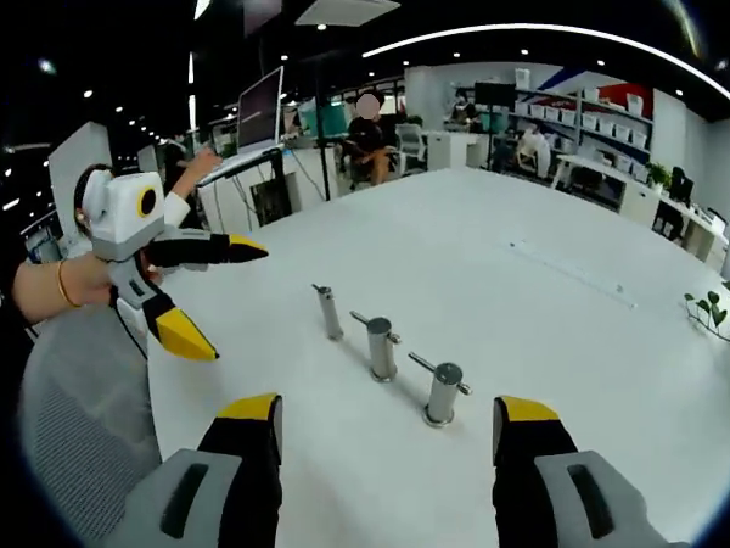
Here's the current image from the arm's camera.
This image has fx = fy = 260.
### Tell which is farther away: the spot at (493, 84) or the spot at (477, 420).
the spot at (493, 84)

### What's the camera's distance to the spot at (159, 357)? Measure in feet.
0.9 feet

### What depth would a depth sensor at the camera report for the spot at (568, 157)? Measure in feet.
6.7 feet

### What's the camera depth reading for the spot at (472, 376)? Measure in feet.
0.7 feet

